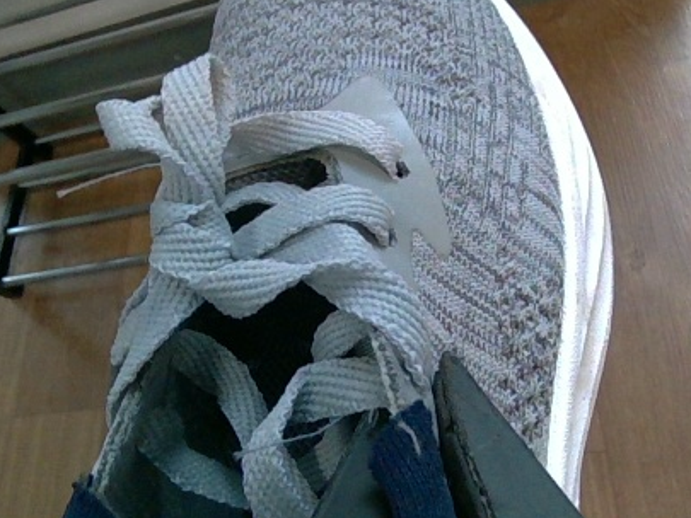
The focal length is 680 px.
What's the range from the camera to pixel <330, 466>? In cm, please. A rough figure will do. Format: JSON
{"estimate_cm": 10}

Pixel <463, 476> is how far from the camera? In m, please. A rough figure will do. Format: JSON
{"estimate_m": 0.07}

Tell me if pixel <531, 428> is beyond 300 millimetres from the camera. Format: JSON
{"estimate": false}

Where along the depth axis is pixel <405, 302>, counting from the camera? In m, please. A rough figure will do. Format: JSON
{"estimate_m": 0.09}

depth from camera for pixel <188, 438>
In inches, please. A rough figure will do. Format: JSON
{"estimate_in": 5}

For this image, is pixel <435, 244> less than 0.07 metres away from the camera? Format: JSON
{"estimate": false}

